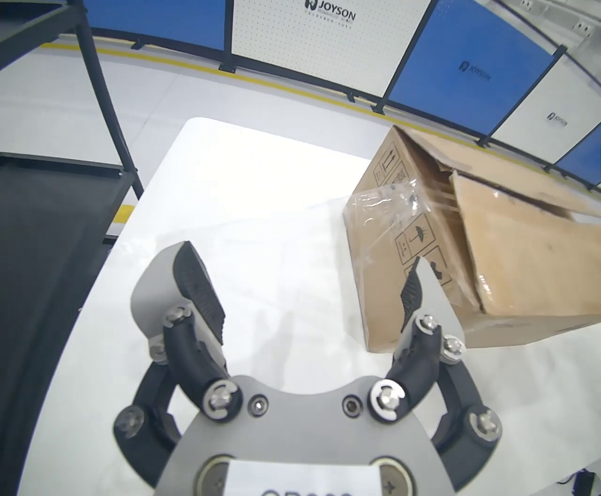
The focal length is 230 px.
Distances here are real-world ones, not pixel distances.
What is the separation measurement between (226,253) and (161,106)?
64.78 inches

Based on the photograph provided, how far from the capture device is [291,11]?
61.86 inches

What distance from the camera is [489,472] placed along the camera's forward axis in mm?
237

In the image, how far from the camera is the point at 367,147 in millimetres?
1780

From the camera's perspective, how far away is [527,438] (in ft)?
0.89

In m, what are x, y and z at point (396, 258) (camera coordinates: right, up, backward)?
(0.096, -0.011, -0.235)

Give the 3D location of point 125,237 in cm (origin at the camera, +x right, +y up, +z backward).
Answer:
(-22.6, 1.4, -27.0)

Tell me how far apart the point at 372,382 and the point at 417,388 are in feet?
0.04

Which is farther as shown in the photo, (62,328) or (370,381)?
(62,328)

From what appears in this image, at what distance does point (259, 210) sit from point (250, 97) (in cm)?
179.2

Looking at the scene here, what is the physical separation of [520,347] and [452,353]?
0.43m

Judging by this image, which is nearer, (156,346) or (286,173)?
(156,346)

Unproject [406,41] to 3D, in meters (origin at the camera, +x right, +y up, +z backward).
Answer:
(0.825, 1.711, -1.735)

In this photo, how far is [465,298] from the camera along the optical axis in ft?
0.51

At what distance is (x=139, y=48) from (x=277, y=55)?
1129mm

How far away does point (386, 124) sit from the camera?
2065 mm

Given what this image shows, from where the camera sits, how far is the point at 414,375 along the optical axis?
65 mm

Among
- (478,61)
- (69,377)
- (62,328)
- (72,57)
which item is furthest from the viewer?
(478,61)

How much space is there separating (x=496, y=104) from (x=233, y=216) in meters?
3.14

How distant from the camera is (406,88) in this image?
2049mm

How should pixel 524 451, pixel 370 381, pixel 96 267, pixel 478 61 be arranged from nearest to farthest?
pixel 370 381, pixel 524 451, pixel 96 267, pixel 478 61

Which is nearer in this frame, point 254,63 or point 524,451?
point 524,451

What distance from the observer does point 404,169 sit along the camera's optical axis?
0.24m
